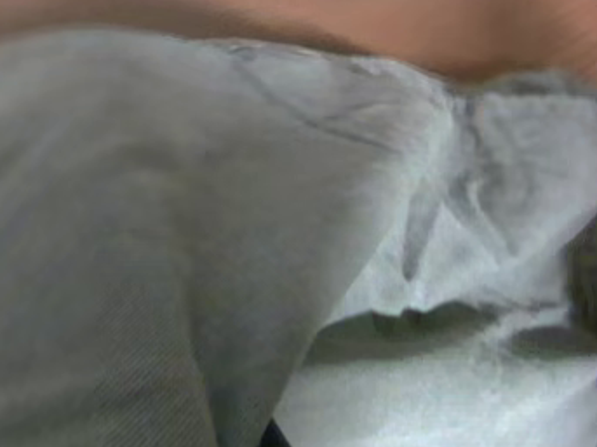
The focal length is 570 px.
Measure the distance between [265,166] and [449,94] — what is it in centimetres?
13.2

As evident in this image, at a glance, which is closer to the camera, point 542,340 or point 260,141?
point 260,141

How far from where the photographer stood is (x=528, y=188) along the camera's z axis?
1.107ft

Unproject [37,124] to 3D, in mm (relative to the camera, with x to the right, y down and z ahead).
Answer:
(-114, -43, 231)

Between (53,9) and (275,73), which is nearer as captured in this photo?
(53,9)

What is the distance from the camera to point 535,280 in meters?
0.339

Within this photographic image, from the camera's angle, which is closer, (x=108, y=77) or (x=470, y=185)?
(x=108, y=77)

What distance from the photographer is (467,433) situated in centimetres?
29.6

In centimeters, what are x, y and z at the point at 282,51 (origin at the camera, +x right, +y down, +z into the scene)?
(-0.9, -9.2, 30.3)

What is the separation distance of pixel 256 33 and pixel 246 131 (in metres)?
0.065

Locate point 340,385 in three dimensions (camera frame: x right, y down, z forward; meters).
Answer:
(0.018, 0.074, 0.266)

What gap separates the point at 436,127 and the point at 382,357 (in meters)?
0.128

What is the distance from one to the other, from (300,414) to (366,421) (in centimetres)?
3.3

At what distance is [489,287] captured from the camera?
0.326 metres

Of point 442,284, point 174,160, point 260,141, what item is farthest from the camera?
point 442,284

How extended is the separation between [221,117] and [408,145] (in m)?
0.100

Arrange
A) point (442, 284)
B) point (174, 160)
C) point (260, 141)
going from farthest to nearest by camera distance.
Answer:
point (442, 284) > point (260, 141) > point (174, 160)

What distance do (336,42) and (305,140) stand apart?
0.251ft

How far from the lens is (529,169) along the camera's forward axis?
342mm

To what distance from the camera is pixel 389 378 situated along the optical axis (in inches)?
10.91

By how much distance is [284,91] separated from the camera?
0.296 metres

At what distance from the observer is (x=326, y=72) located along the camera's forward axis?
30.8 centimetres

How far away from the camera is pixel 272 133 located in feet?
0.921
